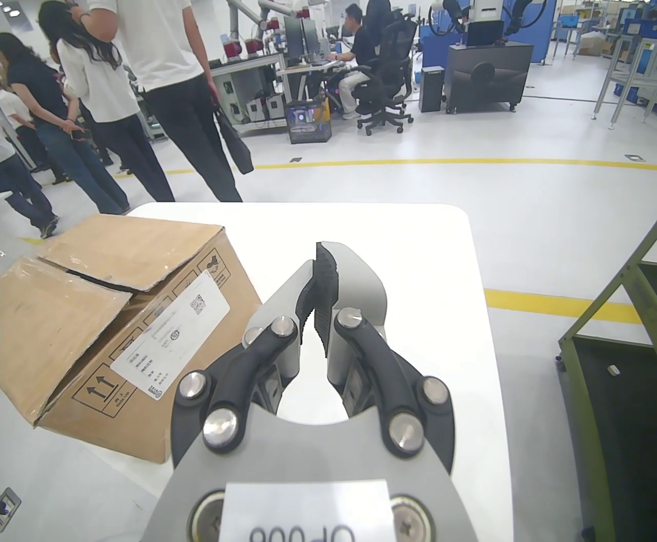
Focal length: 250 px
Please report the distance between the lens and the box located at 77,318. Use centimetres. approx. 22.6cm
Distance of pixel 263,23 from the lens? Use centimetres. approx. 286.4cm
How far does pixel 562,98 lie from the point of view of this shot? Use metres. approx. 2.787m
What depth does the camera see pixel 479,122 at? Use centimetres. approx. 253.0cm
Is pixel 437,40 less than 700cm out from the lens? yes
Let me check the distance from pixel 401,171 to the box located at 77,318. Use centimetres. approx. 217.5cm
